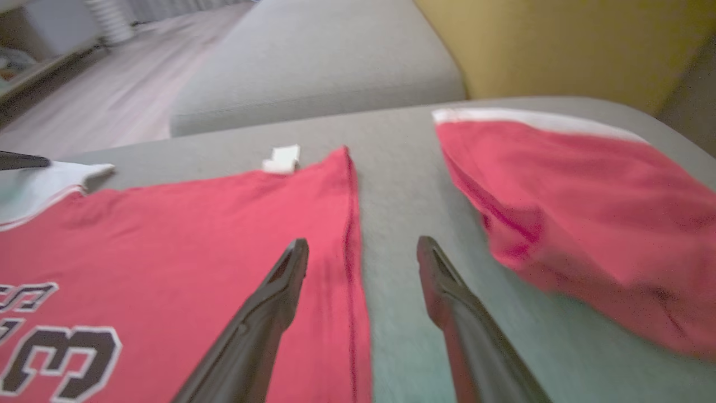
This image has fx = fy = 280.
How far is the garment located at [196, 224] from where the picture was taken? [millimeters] 217 mm
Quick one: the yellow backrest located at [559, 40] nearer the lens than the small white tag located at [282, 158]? no
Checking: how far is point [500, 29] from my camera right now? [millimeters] 387 mm
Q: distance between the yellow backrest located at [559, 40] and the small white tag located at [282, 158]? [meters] 0.395 m
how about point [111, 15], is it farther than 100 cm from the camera yes
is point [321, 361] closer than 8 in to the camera yes
